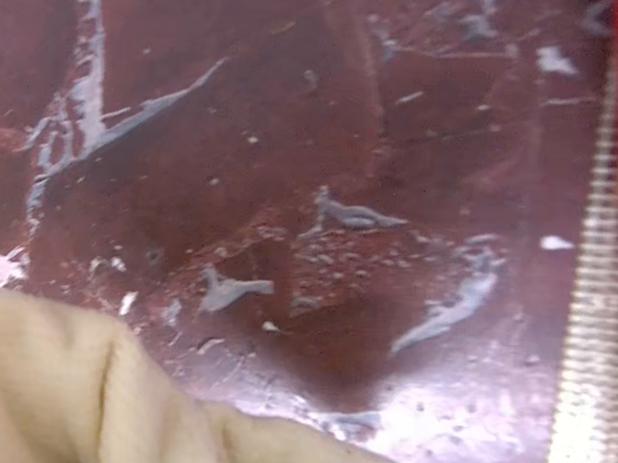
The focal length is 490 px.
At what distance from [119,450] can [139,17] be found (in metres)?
0.124

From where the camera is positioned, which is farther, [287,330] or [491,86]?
[287,330]

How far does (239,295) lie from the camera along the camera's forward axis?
0.526 feet

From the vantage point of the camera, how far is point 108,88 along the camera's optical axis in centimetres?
15.2

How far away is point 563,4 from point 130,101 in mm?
113

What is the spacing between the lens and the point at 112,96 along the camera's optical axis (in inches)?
6.00

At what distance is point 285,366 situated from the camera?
0.535 ft

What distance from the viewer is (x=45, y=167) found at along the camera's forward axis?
0.161m

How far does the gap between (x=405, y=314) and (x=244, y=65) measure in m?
0.081

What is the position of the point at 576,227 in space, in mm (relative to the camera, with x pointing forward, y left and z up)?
(144, -60, 1)

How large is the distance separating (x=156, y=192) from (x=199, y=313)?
0.042m

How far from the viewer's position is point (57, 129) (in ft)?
0.516

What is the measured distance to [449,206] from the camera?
146 millimetres

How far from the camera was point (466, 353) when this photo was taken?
154 mm

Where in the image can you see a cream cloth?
(27, 442)

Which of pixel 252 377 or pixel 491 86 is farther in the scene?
pixel 252 377

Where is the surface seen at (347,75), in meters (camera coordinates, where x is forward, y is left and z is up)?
(0.143, -0.009, 0.039)
